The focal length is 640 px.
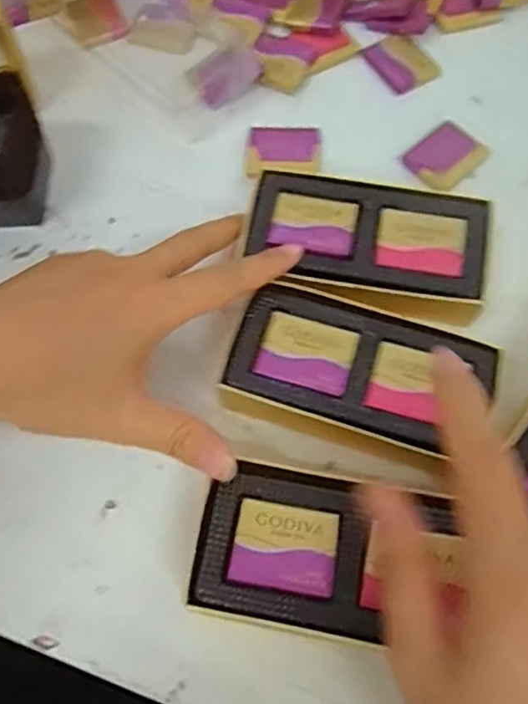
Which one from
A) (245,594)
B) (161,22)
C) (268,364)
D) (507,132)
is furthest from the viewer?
(161,22)

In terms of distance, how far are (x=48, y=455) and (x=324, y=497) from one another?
0.128m

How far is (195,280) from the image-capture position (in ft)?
0.873

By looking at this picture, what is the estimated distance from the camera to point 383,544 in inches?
7.96

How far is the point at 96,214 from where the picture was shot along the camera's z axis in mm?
345

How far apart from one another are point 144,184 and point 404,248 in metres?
0.150

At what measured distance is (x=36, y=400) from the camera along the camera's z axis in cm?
23.3

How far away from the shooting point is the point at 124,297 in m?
0.253

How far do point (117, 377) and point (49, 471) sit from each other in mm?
75

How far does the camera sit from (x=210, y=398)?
1.015 ft

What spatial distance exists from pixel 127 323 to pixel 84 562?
10.7 centimetres

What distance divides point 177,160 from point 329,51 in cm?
11.6

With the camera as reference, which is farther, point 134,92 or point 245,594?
point 134,92

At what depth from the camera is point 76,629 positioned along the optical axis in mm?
268

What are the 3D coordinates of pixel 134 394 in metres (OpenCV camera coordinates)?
(-0.050, 0.016, 0.248)

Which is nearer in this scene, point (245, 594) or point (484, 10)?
point (245, 594)

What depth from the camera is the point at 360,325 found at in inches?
11.24

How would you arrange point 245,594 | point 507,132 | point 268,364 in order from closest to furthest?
point 245,594, point 268,364, point 507,132

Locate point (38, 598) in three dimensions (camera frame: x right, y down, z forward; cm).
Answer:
(-9.4, 10.2, 27.3)

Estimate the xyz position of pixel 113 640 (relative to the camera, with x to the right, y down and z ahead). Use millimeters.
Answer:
(-61, 117, 266)

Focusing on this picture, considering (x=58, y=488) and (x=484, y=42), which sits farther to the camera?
(x=484, y=42)

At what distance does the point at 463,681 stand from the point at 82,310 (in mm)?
175

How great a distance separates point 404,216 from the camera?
12.01 inches
